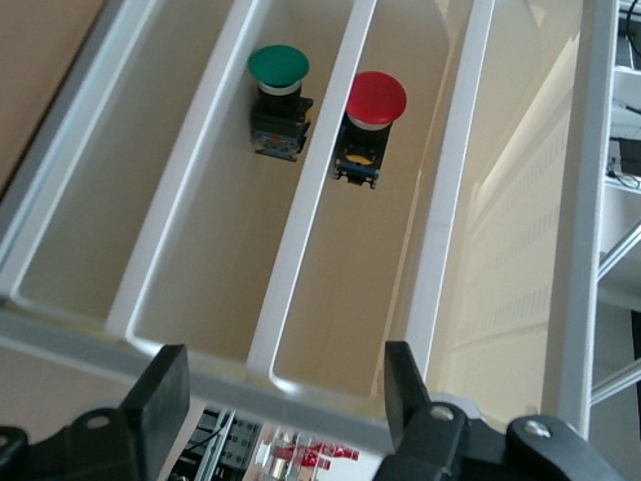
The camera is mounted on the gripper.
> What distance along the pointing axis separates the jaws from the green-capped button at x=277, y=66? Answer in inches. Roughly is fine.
7 inches
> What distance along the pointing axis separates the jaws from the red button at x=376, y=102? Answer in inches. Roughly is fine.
5 inches
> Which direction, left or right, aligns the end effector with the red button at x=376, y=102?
right
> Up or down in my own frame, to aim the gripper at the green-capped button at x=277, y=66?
up
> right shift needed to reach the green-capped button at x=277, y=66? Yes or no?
no
